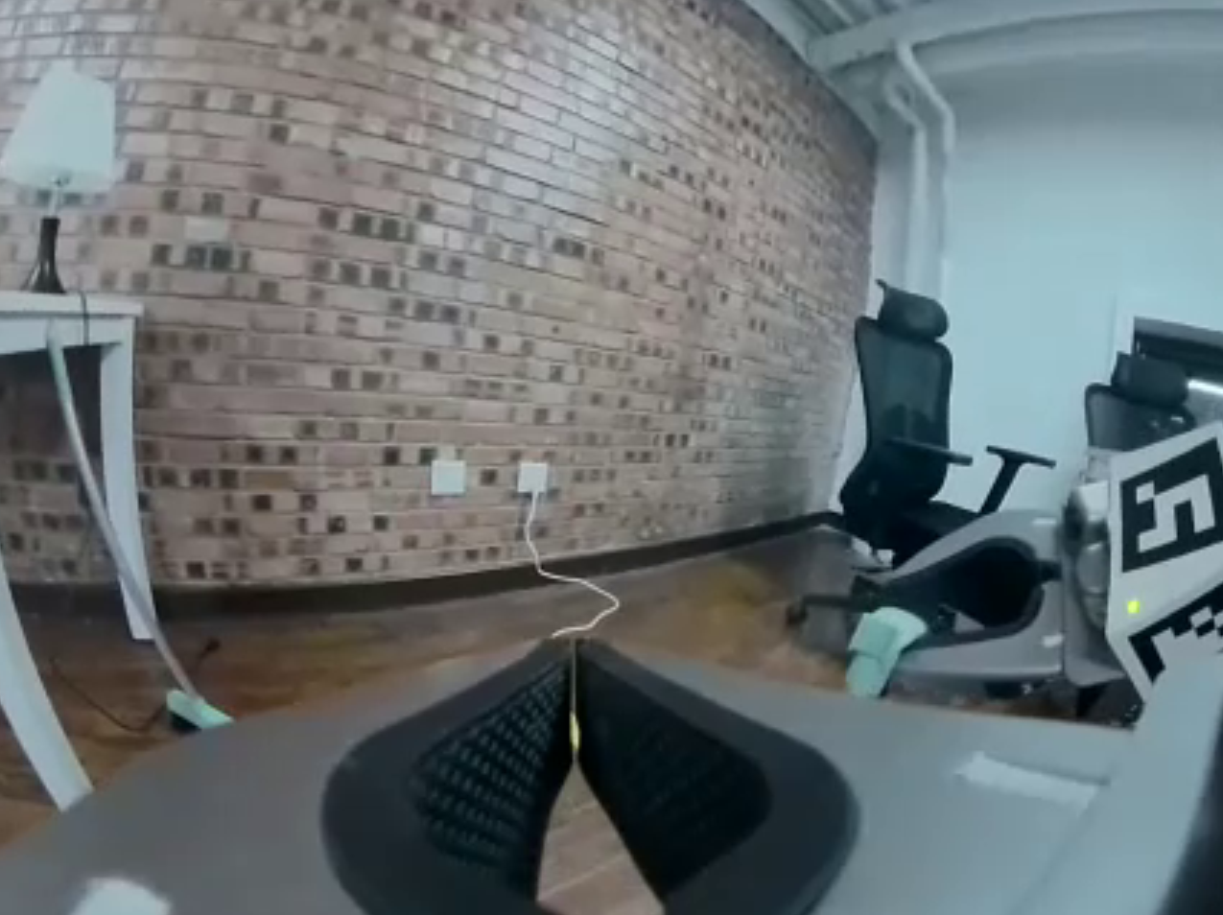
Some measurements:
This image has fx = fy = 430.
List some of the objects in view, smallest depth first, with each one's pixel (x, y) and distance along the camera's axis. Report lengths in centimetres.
white wall outlet: [447, 476], 114.8 cm
black office chair: [905, 366], 126.2 cm

